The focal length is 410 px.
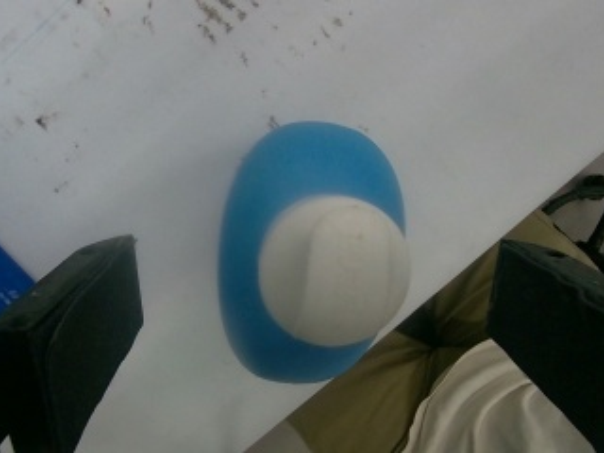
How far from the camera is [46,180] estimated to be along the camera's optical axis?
24.8cm

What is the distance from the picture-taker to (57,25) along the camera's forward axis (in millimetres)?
237

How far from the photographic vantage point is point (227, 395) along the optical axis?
287mm

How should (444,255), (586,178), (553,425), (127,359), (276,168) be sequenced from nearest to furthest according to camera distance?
(276,168)
(127,359)
(444,255)
(553,425)
(586,178)

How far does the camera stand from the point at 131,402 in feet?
0.91

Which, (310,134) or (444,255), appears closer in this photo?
(310,134)

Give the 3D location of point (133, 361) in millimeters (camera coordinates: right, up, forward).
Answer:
(-116, -93, 273)

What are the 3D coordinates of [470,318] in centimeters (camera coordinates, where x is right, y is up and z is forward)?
(18.8, -10.2, 47.1)

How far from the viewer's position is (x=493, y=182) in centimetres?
29.1

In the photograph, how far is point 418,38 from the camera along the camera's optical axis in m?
0.27

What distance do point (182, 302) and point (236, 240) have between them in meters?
0.19

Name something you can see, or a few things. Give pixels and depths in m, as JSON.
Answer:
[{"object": "white cap", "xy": [335, 272], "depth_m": 0.079}, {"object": "bottle", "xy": [287, 202], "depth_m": 0.092}]

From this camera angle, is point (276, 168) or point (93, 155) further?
point (93, 155)

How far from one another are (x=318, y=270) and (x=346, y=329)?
0.051 ft

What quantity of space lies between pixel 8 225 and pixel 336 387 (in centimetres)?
35.0

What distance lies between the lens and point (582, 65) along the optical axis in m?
0.29

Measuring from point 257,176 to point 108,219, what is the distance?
0.621ft

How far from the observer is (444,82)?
0.905ft
